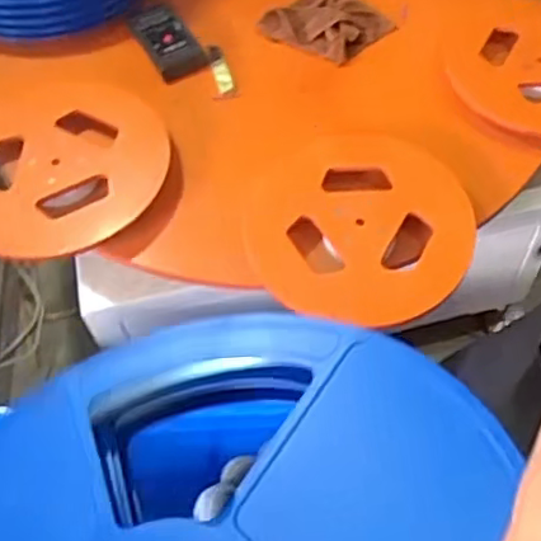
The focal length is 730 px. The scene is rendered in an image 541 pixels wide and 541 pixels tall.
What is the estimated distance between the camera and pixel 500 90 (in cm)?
99.2

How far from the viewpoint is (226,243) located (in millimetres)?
891

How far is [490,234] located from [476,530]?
2.666 feet

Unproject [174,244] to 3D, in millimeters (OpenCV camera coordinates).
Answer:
(-112, -33, 901)

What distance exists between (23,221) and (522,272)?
0.762 metres

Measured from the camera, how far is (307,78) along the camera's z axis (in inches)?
41.01

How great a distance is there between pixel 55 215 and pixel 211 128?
0.227 m

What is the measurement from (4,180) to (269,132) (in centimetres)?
34.1

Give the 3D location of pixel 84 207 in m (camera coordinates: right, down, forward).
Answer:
(-0.223, -0.078, 0.923)

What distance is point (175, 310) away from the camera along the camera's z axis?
1.023 m

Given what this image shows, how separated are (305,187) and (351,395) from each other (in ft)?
1.929

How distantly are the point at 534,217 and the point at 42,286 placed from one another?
912 millimetres

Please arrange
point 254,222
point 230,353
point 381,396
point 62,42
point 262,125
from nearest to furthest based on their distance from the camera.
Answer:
1. point 381,396
2. point 230,353
3. point 254,222
4. point 262,125
5. point 62,42

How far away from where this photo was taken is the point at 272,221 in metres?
0.887

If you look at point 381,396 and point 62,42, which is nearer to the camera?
point 381,396

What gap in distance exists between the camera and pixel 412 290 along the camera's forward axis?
2.711ft

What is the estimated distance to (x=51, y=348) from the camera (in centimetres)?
148.3

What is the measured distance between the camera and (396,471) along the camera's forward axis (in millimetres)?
321

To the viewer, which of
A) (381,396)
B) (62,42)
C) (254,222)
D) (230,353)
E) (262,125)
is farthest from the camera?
(62,42)

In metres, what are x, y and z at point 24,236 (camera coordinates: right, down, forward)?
(-0.285, -0.042, 0.902)

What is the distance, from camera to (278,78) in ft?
3.432

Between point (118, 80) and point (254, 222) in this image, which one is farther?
point (118, 80)

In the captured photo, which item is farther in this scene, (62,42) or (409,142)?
(62,42)
